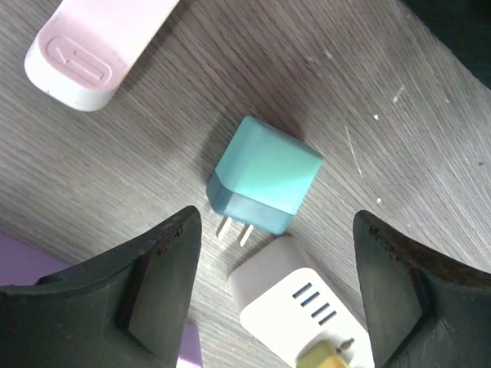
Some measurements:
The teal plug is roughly 45mm across.
